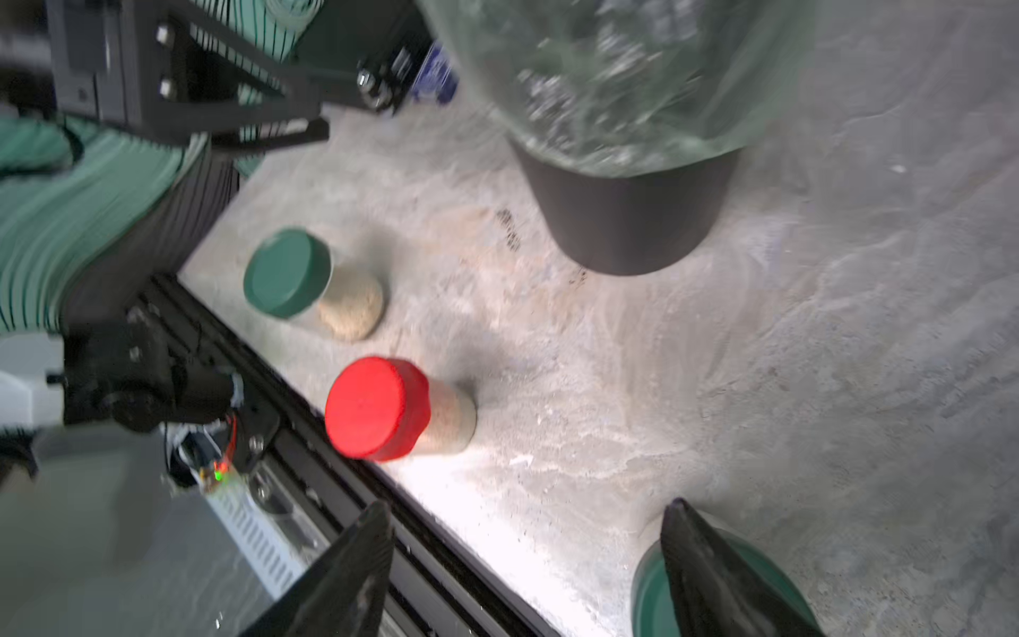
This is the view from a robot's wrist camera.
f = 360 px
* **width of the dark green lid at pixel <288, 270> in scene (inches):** 3
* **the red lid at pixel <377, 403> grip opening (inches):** 3
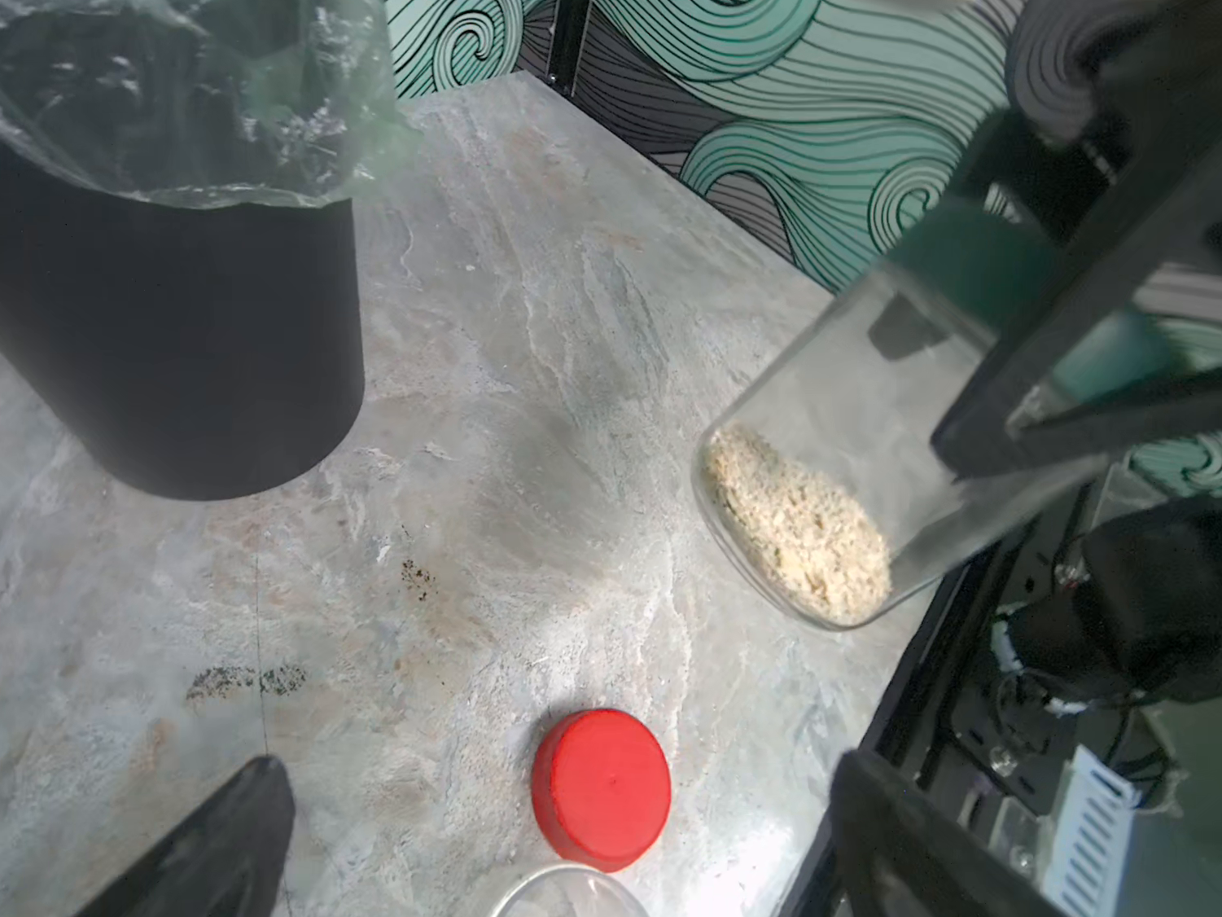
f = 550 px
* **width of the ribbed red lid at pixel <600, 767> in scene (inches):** 3
